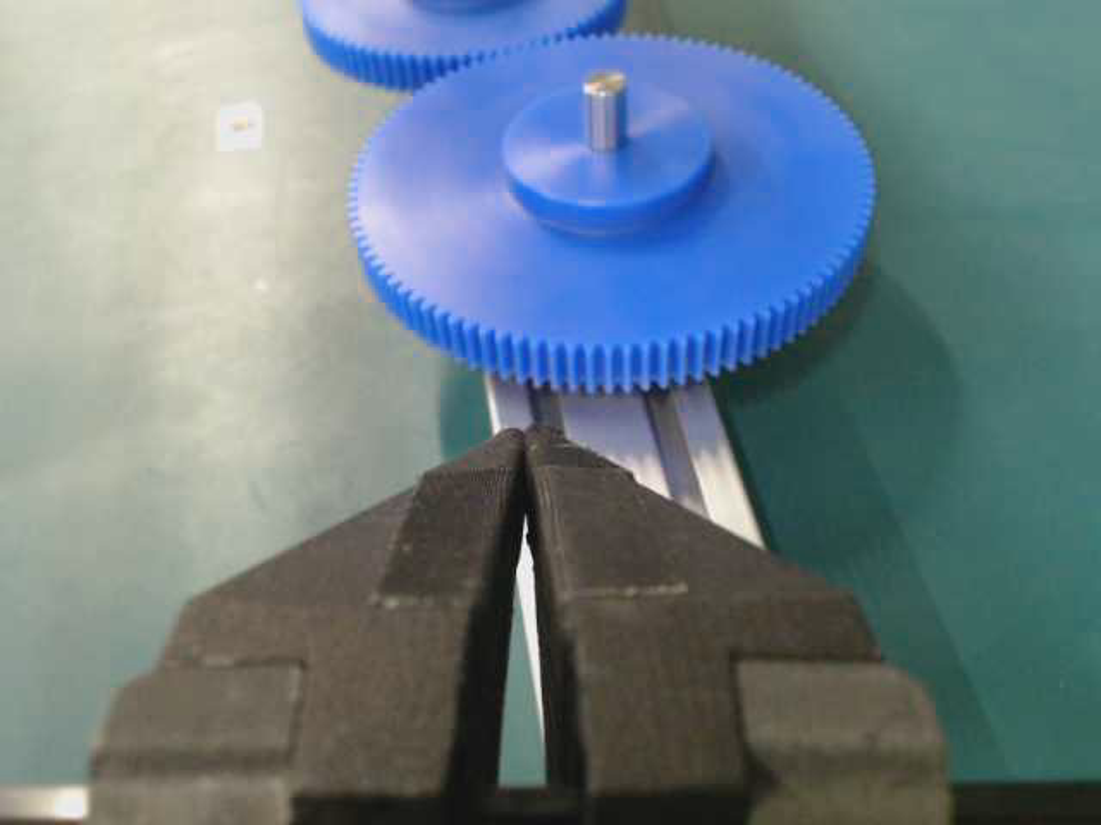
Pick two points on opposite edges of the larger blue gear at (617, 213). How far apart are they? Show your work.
Real span ≈ 14.3 cm
Edge pixels: (354, 226), (872, 201)
Span in the image = √((872 − 354)² + (226 − 201)²) = 519 px
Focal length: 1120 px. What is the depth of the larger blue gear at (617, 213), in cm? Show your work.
Depth = focal length × real span / span in the image = 1120 × 14.3 / 519 = 30.9 cm
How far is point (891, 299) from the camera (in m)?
0.353
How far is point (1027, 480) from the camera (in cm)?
30.3
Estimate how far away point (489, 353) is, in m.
0.284
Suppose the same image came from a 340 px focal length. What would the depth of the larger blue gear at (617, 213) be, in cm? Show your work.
Depth = focal length × real span / span in the image = 340 × 14.3 / 519 = 9.4 cm
